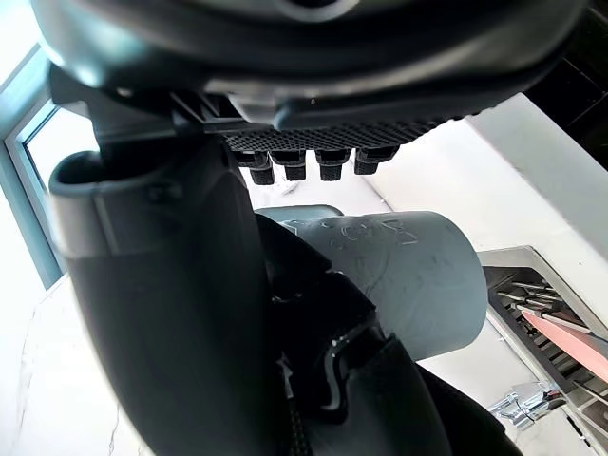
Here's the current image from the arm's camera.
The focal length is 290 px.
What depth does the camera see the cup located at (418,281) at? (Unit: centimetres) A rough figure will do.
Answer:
9 cm
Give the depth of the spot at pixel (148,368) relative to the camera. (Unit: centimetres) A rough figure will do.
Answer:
5 cm
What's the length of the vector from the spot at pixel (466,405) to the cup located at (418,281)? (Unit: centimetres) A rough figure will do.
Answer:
4 cm
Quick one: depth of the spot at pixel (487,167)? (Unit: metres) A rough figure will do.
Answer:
0.22 m
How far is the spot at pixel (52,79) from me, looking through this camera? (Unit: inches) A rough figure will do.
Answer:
2 in
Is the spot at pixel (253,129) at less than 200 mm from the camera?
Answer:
yes
